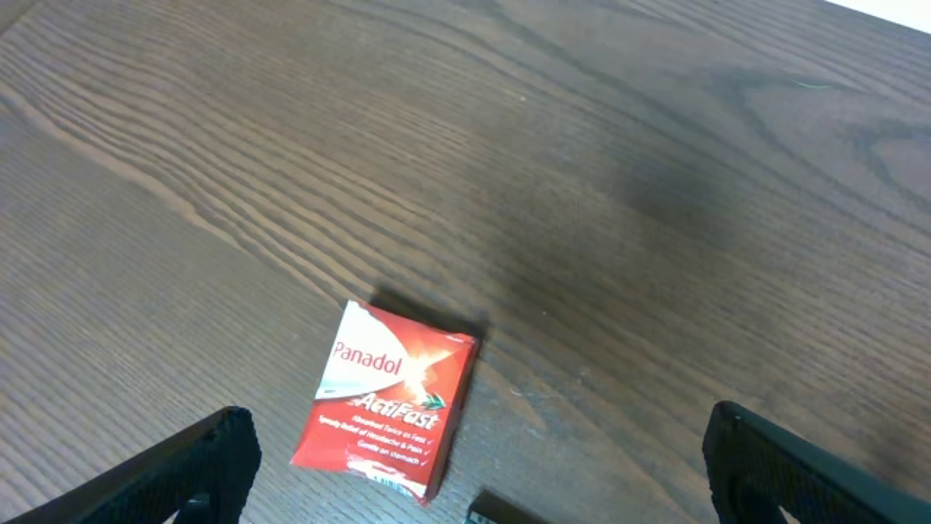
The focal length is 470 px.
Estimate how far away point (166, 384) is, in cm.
27.8
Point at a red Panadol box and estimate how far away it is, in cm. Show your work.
Pixel: (380, 427)
Edge pixels: (364, 475), (411, 320)
Size in the image = sqrt((411 - 364)^2 + (475 - 320)^2) = 162 px
True size ≈ 7.7 cm
Distance from the camera = focal length * true size / size in the image = 470 * 7.7 / 162 = 22.3 cm
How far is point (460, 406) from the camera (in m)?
0.26
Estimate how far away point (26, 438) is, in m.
0.27
